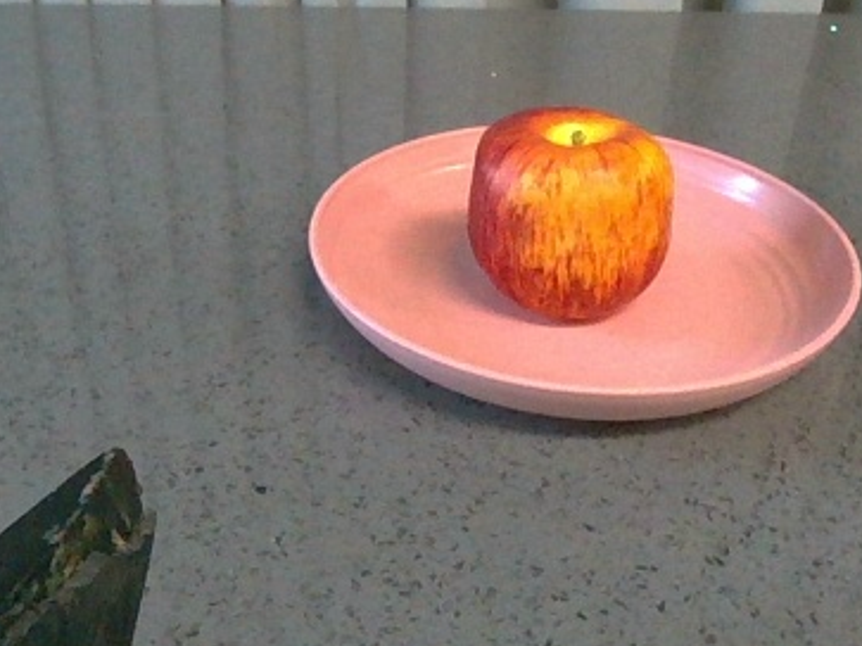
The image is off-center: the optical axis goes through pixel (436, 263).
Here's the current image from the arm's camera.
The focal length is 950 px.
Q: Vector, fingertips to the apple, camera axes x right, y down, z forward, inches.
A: (1.3, -1.5, 7.7)
